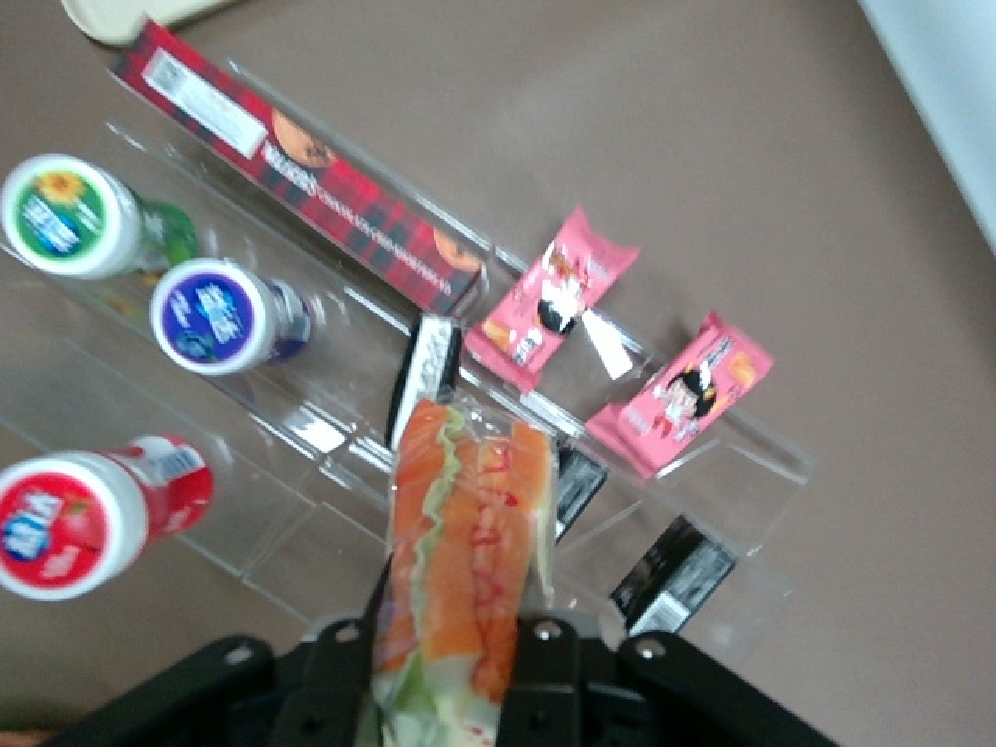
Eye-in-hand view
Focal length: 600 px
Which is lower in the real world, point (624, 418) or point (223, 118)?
Point (624, 418)
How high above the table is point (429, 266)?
112 millimetres
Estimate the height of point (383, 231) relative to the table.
112 millimetres
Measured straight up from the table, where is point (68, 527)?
231 millimetres
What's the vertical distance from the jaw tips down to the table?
307 millimetres
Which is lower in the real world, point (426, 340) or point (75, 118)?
Point (75, 118)
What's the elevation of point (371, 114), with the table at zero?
0 millimetres
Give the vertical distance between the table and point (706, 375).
68 millimetres
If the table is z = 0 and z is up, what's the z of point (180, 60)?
110 millimetres
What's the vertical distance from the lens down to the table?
460 millimetres
